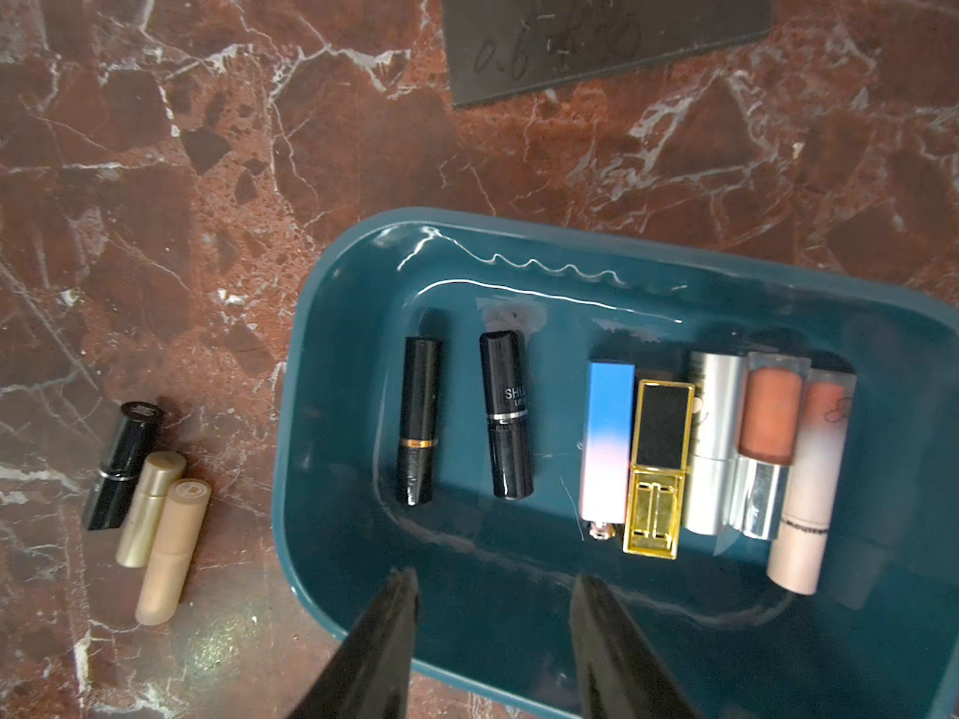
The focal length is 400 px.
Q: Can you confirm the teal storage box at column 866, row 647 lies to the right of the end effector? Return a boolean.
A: true
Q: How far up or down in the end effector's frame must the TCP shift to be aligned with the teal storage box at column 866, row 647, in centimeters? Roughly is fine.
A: down by 8 centimeters
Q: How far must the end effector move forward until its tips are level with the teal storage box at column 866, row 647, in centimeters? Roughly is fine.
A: about 3 centimeters
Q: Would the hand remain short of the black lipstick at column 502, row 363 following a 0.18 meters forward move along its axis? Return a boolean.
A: false
